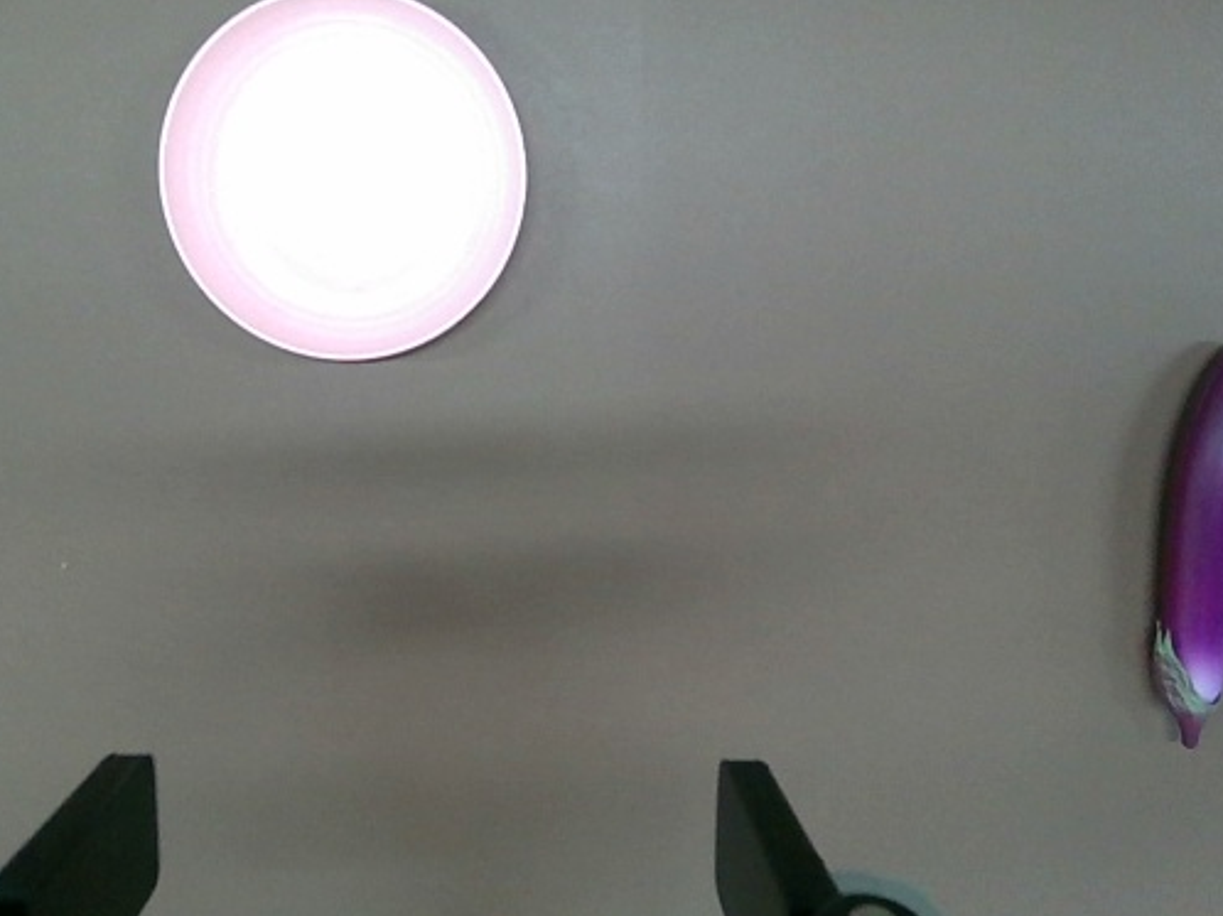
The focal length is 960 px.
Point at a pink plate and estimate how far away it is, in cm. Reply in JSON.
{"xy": [342, 160], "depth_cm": 52.5}
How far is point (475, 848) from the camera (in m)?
0.60
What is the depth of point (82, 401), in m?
0.55
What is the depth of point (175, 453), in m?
0.56
